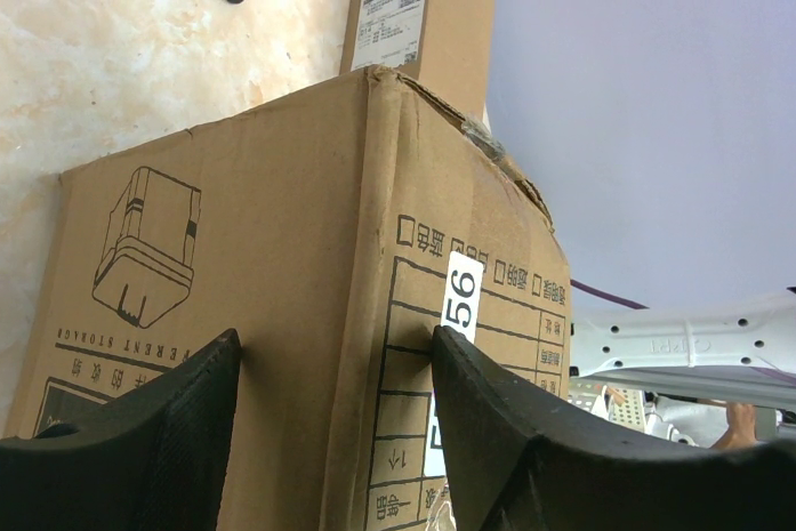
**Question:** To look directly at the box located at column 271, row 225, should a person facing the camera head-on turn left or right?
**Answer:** Right

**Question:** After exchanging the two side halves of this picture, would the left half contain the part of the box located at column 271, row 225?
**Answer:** No

